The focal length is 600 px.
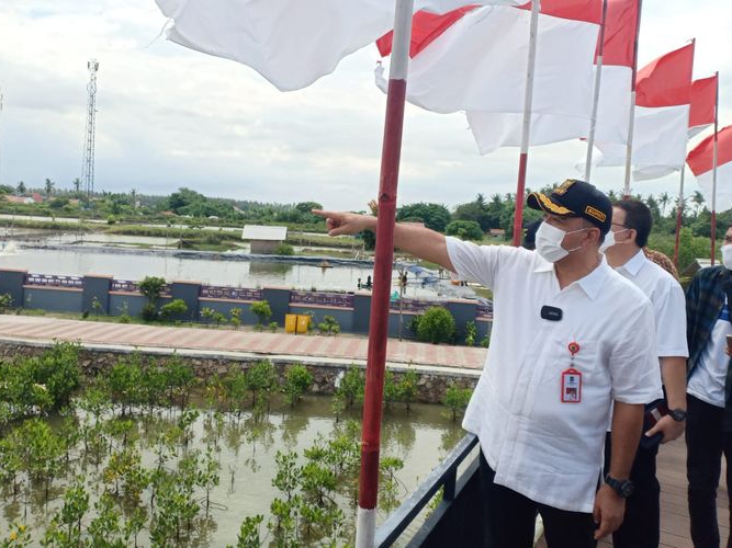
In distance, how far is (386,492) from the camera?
566cm

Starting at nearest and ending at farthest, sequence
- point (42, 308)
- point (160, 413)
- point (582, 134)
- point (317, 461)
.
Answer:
point (582, 134), point (317, 461), point (160, 413), point (42, 308)

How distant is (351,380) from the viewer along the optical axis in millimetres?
7856

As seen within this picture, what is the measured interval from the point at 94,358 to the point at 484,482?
8.31m

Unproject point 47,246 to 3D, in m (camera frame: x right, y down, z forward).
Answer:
(-17.61, -1.55, 33.05)

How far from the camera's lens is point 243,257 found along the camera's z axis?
31.8m

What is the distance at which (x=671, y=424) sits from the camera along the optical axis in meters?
1.81

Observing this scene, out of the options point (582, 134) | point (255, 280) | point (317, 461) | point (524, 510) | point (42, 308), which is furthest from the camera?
point (255, 280)

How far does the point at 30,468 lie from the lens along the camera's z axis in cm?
539

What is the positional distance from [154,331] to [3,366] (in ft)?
11.0

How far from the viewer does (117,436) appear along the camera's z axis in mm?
6772

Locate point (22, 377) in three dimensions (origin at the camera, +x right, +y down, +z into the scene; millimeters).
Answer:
(-4011, 1211, 6976)

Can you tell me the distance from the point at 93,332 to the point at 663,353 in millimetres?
9882

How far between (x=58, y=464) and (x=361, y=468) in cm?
531

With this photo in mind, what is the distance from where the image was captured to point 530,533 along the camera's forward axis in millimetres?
1543

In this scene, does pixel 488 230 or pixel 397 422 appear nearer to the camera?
pixel 397 422

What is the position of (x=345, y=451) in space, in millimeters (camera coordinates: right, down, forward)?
(-209, 1771, 5965)

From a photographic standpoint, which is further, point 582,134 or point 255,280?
point 255,280

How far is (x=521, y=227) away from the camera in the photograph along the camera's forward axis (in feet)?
9.80

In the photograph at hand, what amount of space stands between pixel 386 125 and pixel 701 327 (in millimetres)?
1541

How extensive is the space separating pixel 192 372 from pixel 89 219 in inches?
1951

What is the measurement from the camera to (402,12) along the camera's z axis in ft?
4.66

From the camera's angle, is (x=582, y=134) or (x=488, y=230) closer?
(x=582, y=134)
